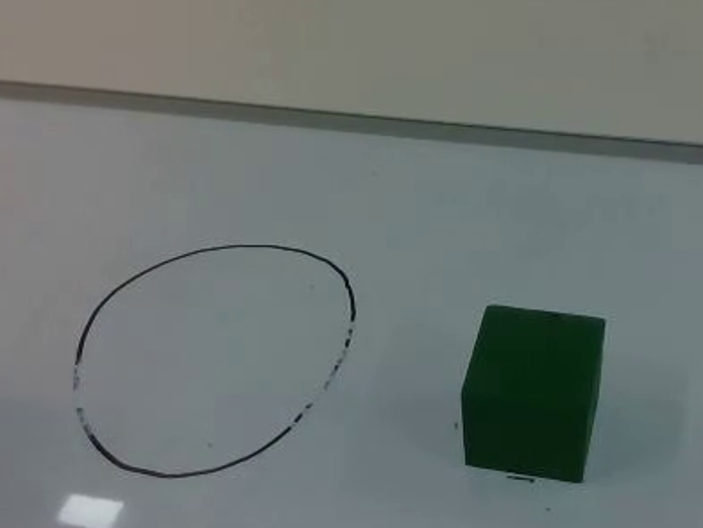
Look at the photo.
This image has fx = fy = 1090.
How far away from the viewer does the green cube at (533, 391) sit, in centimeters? 40.9 centimeters
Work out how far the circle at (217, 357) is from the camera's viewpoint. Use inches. 19.7 inches
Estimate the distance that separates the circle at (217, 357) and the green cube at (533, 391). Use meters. 0.167 meters
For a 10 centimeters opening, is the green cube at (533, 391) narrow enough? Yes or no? yes
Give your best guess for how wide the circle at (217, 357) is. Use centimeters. 12.6 centimeters
